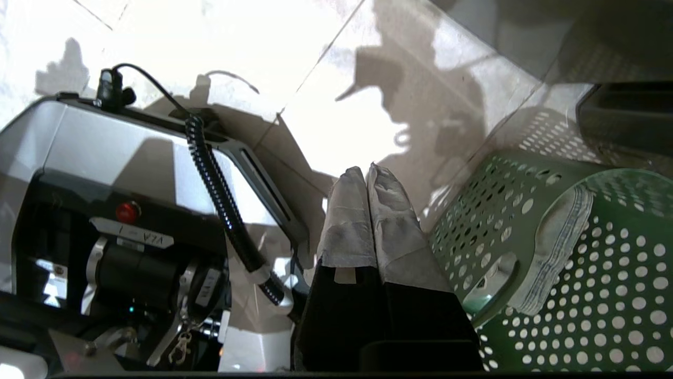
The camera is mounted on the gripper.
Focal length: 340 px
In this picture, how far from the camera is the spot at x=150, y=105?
Around 64.1 centimetres.
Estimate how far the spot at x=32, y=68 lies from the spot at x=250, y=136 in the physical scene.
Around 43.8 centimetres.
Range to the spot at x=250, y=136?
Around 63.8 centimetres.
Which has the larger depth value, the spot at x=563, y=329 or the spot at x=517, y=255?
The spot at x=563, y=329.
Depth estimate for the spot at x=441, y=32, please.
Around 54.2 centimetres.
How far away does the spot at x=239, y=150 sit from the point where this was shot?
Around 46.3 centimetres.
